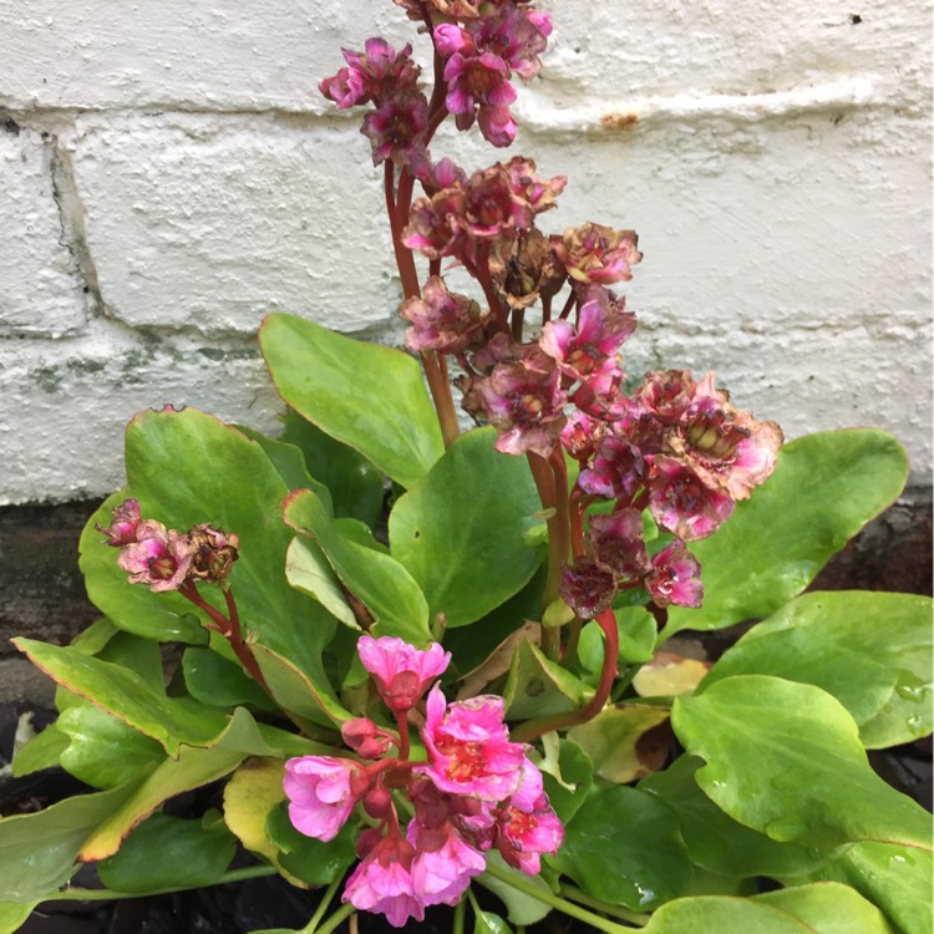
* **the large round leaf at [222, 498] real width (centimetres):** 7
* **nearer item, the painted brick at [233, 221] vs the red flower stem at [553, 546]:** red flower stem
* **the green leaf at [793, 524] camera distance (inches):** 18
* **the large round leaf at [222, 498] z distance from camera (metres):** 0.43
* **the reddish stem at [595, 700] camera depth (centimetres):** 39
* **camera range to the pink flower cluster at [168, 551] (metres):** 0.37
